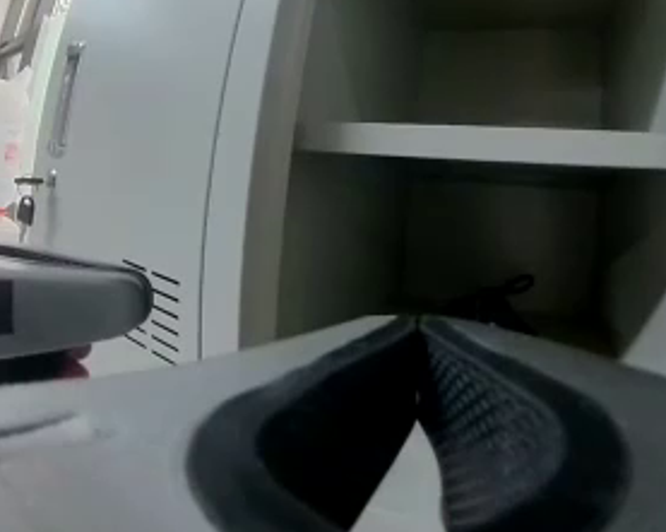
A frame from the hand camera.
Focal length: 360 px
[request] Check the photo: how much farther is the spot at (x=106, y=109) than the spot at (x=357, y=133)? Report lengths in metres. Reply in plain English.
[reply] The depth gap between the spot at (x=357, y=133) and the farther spot at (x=106, y=109) is 0.041 metres.
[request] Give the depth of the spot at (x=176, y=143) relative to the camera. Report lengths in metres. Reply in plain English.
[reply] The distance between the lens and the spot at (x=176, y=143) is 0.225 metres.
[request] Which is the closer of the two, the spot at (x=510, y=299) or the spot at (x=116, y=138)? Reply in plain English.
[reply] In this photo, of the spot at (x=510, y=299) and the spot at (x=116, y=138), the one closer to the camera is the spot at (x=116, y=138).
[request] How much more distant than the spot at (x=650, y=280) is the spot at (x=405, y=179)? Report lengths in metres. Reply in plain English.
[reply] The distance from the camera to the spot at (x=405, y=179) exceeds that to the spot at (x=650, y=280) by 0.269 metres.
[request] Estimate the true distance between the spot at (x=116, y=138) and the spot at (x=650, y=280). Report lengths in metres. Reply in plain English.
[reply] Measured point to point, the spot at (x=116, y=138) and the spot at (x=650, y=280) are 0.448 metres apart.
